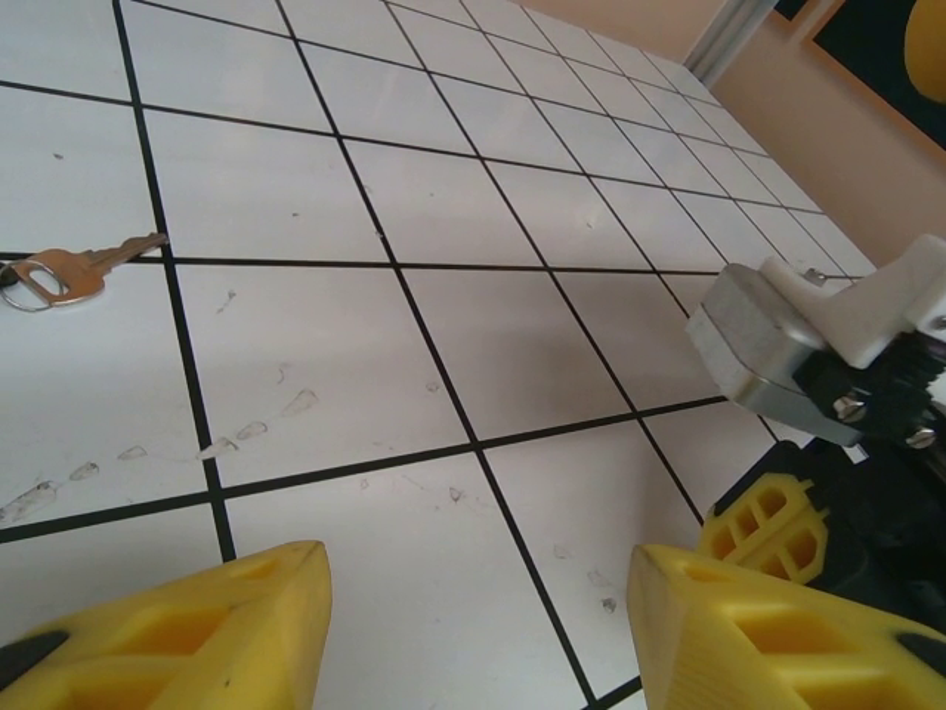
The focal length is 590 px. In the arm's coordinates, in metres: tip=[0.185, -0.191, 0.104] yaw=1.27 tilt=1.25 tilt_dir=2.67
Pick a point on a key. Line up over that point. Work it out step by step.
Key: at (80, 272)
Where the gripper would land: (315, 701)
Gap right in the picture ≈ -0.108 m
Gap up in the picture ≈ 0.122 m
Picture right, in the arm's axes = (cos(yaw), sin(yaw)) = (cos(1.27), sin(1.27)) = (0.296, 0.955)
Picture up, in the arm's axes = (-sin(yaw), cos(yaw)) = (-0.955, 0.296)
Move = gap right × picture right + gap up × picture up = -0.108 × (0.296, 0.955) + 0.122 × (-0.955, 0.296) = (-0.148, -0.067) m
Goal = tip + move = (0.185, -0.191) + (-0.148, -0.067) = (0.037, -0.258) m
Distance to move = √((-0.148)² + (-0.067)²) = 0.162 m
Lined up to begin with (within 0.02 m)? 0.162 ≥ 0.02, so no
